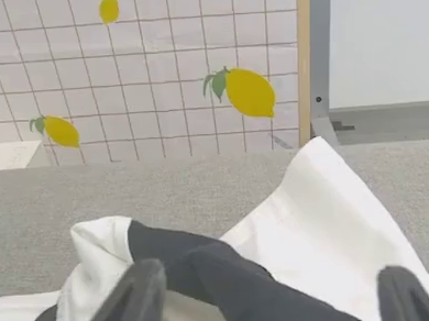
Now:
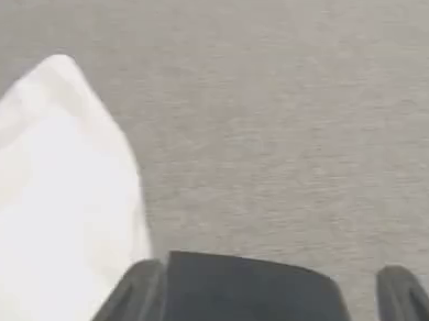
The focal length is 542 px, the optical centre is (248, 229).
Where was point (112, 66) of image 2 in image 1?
hidden
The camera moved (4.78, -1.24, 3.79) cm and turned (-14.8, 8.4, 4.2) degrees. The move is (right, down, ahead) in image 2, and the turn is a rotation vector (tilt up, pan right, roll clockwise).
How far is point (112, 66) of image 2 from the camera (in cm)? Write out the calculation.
Same point in image 1: hidden, so can't triangulate
Depth by eye ~ 30.8 cm
